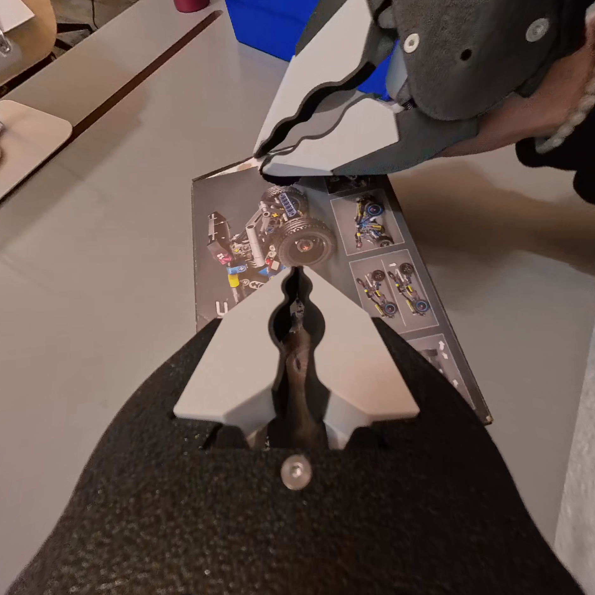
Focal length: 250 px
[request] For this image, determine the depth of the point at column 202, row 192. (in centimeters)
[reply] Approximately 18.8 cm.
[request] I'd like the distance from the camera to the point at column 419, row 132. (in centimeters)
[reply] Close to 12.2 cm.
[request] How far away from the viewer does the point at column 535, row 188 sit (centimeters)?
[reply] Depth: 24.9 cm.
